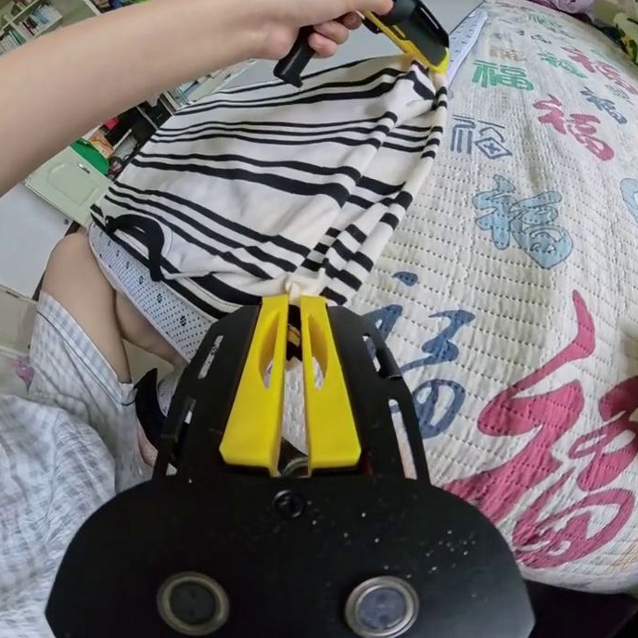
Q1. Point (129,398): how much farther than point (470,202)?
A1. roughly 296 mm

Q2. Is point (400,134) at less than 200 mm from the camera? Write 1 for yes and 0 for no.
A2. 0

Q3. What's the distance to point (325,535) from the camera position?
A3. roughly 42 mm

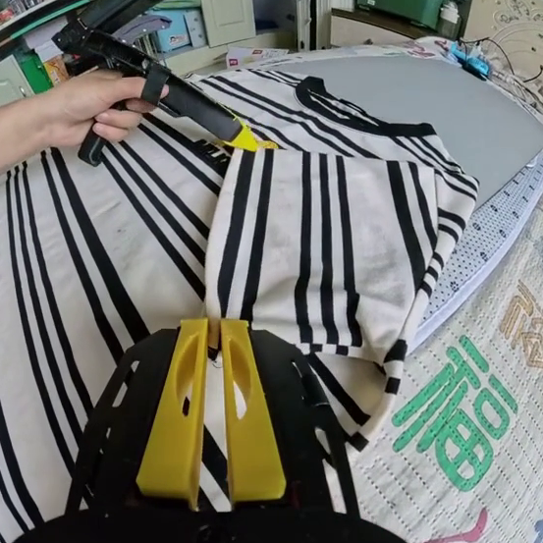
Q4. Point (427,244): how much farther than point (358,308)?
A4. roughly 55 mm

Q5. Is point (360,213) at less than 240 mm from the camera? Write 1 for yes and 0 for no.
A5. 0

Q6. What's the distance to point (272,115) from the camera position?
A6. roughly 563 mm

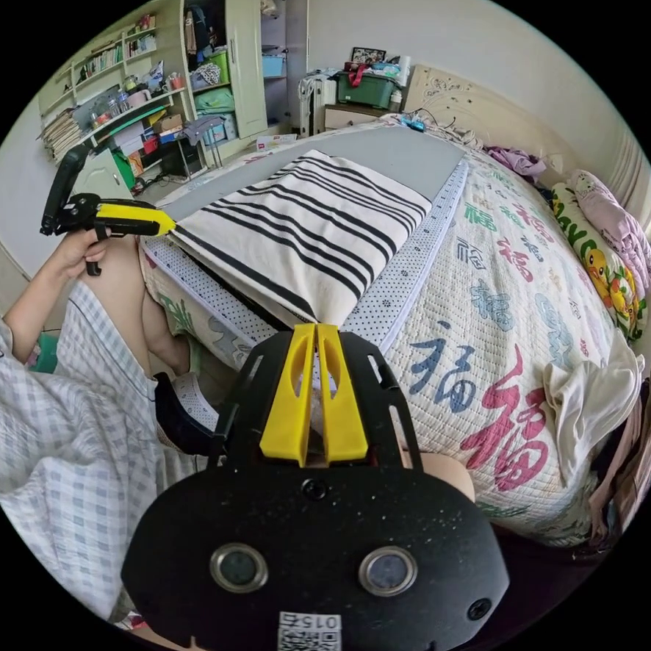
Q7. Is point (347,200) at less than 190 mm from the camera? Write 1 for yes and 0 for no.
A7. 0

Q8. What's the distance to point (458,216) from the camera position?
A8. roughly 514 mm

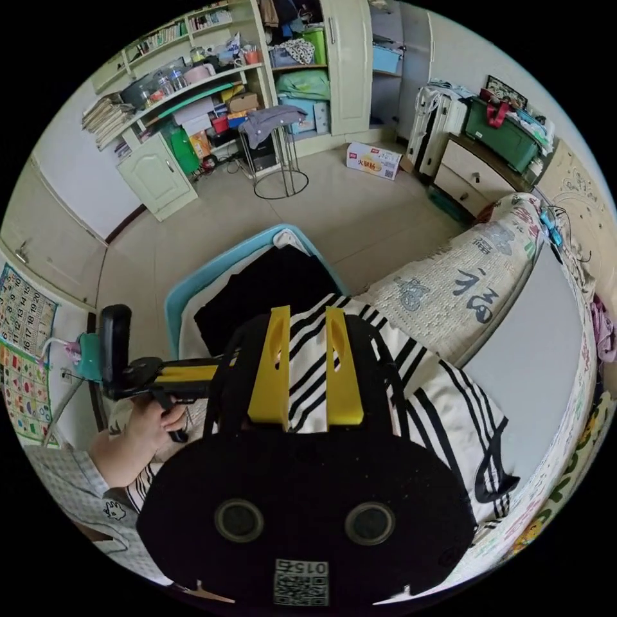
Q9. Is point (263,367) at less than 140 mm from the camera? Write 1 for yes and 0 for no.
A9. 1

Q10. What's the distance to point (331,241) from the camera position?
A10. roughly 1100 mm

